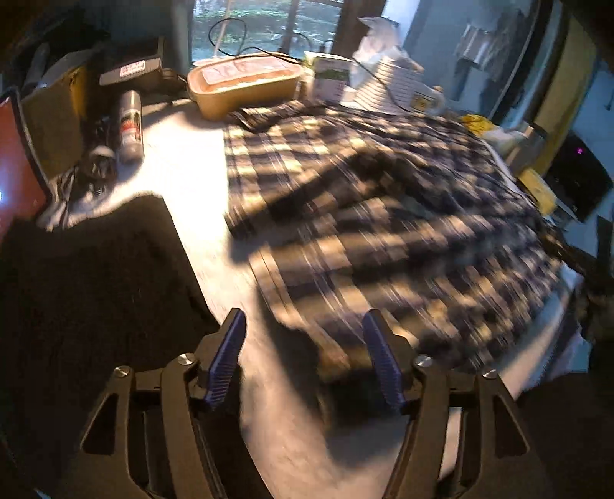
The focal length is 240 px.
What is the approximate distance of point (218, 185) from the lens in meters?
0.20

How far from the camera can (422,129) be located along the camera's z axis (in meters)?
0.34

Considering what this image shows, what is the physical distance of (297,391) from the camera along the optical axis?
0.411ft

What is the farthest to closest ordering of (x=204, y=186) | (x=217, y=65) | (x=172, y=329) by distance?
(x=217, y=65), (x=204, y=186), (x=172, y=329)

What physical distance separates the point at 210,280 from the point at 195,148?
17.3cm

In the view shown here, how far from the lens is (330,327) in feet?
0.40

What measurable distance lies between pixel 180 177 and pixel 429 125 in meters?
0.42

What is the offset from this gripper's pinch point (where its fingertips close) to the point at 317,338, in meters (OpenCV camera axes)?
(0.007, 0.010, -0.012)

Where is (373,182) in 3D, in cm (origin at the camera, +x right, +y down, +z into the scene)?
(5.9, -6.2, 19.3)

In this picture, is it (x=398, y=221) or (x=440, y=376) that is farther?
(x=398, y=221)

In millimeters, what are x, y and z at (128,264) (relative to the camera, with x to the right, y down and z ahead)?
(-115, 7, 122)

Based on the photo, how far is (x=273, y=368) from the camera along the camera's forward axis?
5.16 inches

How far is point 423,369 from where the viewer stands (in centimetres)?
6.6

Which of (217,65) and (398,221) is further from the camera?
(217,65)

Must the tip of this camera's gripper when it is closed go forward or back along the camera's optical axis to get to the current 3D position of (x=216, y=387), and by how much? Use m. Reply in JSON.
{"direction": "back", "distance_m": 0.064}

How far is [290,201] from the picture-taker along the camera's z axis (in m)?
0.17

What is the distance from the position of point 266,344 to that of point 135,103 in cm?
28.9

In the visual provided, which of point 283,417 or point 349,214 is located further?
point 349,214

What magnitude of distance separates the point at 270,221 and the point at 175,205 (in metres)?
0.09

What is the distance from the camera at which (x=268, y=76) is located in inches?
10.01

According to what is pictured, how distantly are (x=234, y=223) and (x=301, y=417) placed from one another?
134 mm

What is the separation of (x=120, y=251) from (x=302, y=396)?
0.15 m

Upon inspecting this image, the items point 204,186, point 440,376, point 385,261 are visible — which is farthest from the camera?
point 204,186

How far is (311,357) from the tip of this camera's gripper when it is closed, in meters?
0.03

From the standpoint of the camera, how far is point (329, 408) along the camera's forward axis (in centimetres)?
12.0

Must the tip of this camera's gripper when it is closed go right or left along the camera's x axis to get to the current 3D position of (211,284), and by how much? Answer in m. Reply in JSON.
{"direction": "left", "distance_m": 0.065}

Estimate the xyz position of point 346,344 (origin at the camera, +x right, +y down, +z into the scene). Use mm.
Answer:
(21, 47, 116)
